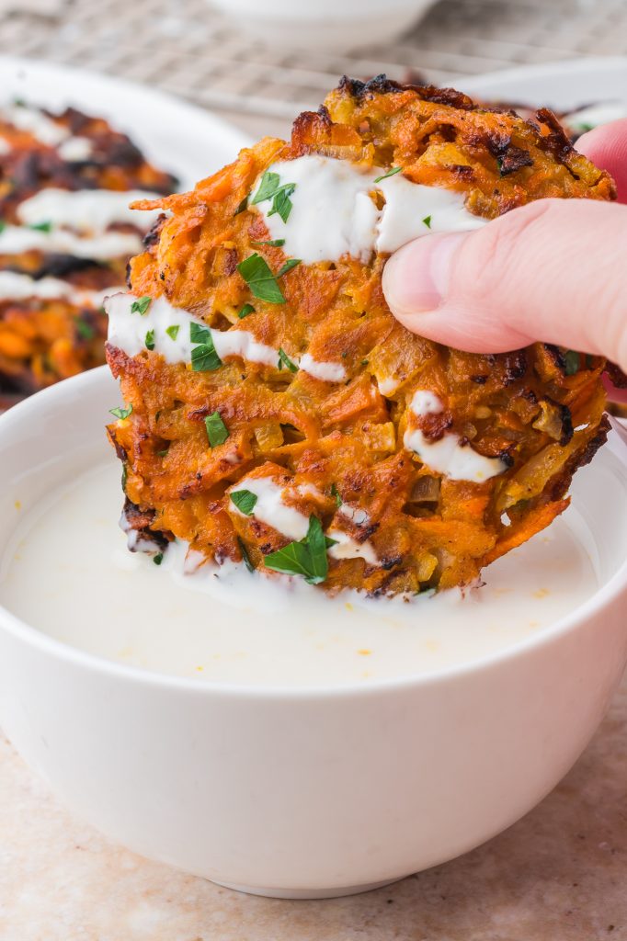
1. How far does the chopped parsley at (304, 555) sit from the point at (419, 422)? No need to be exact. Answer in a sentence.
The Euclidean distance from the point at (419, 422) to the chopped parsley at (304, 555) measures 3 centimeters.
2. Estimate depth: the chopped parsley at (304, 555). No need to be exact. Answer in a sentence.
Seen from the camera, the chopped parsley at (304, 555) lies at a depth of 33 centimeters.
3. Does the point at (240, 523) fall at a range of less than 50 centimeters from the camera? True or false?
True.
